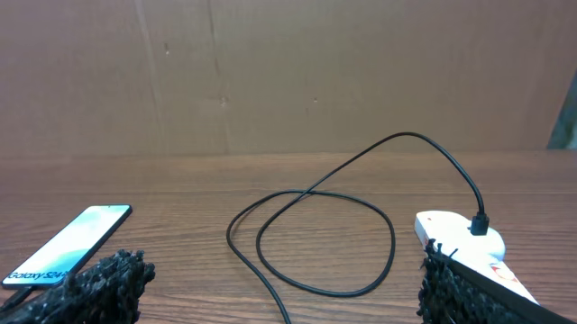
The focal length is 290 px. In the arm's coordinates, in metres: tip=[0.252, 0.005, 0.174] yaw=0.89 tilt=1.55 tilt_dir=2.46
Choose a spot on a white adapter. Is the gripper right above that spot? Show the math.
White adapter: pixel (431, 221)
Going straight down, the gripper lands: below the picture
Gap right in the picture: about 0.174 m
Gap up in the picture: about 0.227 m
Picture right, in the arm's axes = (cos(yaw), sin(yaw)) = (cos(0.89), sin(0.89)) = (0.629, 0.777)
Picture up, in the arm's axes = (-sin(yaw), cos(yaw)) = (-0.777, 0.629)
Move = gap right * picture right + gap up * picture up = 0.174 * (0.629, 0.777) + 0.227 * (-0.777, 0.629) = (-0.067, 0.278) m
Goal = tip + move = (0.252, 0.005) + (-0.067, 0.278) = (0.185, 0.283) m
Distance to move = sqrt((-0.067)^2 + 0.278^2) = 0.286 m
Lined up (within 0.02 m)? 0.286 >= 0.02, so no
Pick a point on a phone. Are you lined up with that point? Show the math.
Phone: pixel (67, 251)
Going straight down, the gripper lands: below the picture
Gap right in the picture: about -0.294 m
Gap up in the picture: about 0.214 m
Picture right, in the arm's axes = (cos(yaw), sin(yaw)) = (cos(0.89), sin(0.89)) = (0.629, 0.777)
Picture up, in the arm's axes = (-sin(yaw), cos(yaw)) = (-0.777, 0.629)
Move = gap right * picture right + gap up * picture up = -0.294 * (0.629, 0.777) + 0.214 * (-0.777, 0.629) = (-0.351, -0.094) m
Goal = tip + move = (0.252, 0.005) + (-0.351, -0.094) = (-0.099, -0.089) m
Distance to move = sqrt((-0.351)^2 + (-0.094)^2) = 0.363 m
Lined up (within 0.02 m)? 0.363 >= 0.02, so no
